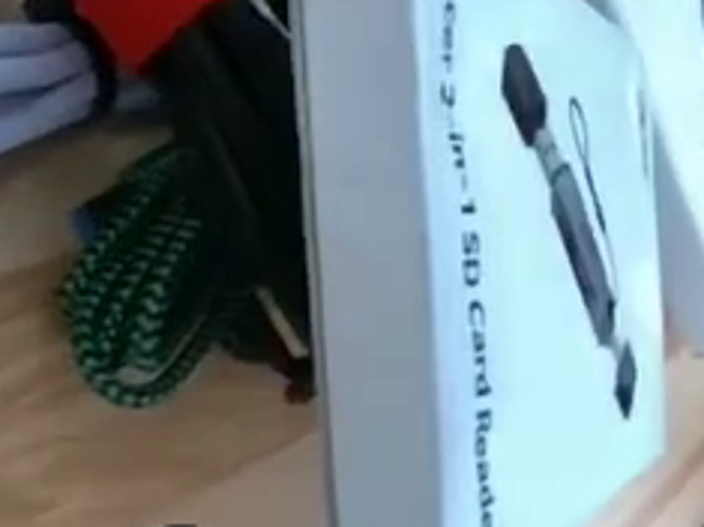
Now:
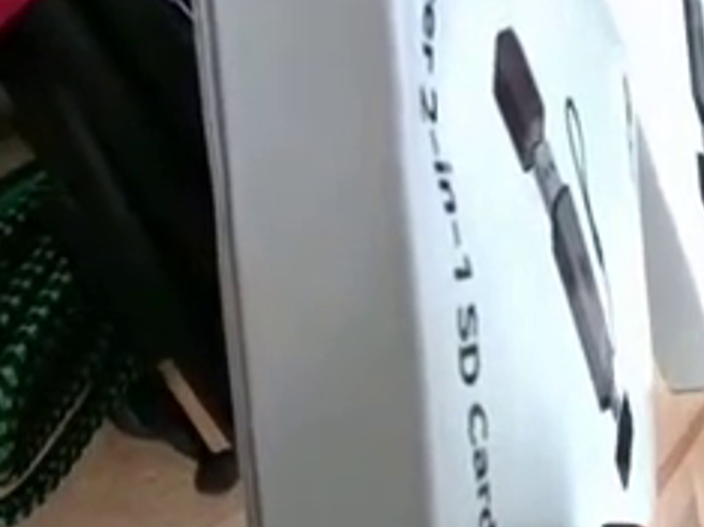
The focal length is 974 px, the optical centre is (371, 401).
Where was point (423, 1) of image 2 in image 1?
[443, 25]
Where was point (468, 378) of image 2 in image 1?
[470, 281]
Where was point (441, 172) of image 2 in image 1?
[454, 140]
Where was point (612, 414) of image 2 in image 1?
[611, 353]
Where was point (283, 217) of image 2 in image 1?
[346, 162]
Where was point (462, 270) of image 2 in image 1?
[468, 208]
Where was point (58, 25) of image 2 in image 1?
[192, 44]
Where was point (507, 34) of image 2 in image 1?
[515, 48]
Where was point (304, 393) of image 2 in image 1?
[358, 277]
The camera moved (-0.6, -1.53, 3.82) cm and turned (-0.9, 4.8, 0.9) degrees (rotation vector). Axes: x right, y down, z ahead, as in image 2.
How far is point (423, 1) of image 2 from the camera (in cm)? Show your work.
Same point in image 1: (443, 25)
Lens distortion: small
Without the rotation = (443, 25) rotated by (0.9, -4.8, -0.9) degrees = (355, 8)
Disparity in x = 355 - 423 = -68 px
Pixels from centre = 355 - 371 = -16 px
Depth = (focal length · move right - pixels from centre · move ahead) / disparity = (974 · (-0.6) - (-16) · 3.82) / (-68) = (-584.4 - (-61.12)) / (-68) = -523.28 / (-68) = 7.7 cm
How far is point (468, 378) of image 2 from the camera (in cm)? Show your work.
Same point in image 1: (470, 281)
Lens distortion: small
Without the rotation = (470, 281) rotated by (0.9, -4.8, -0.9) degrees = (386, 265)
Disparity in y = 265 - 378 = -113 px
Pixels from centre = 265 - 401 = -136 px
Depth = (focal length · move down - pixels from centre · move ahead) / disparity = (974 · (-1.53) - (-136) · 3.82) / (-113) = (-1490.22 - (-519.52)) / (-113) = -970.7 / (-113) = 8.6 cm
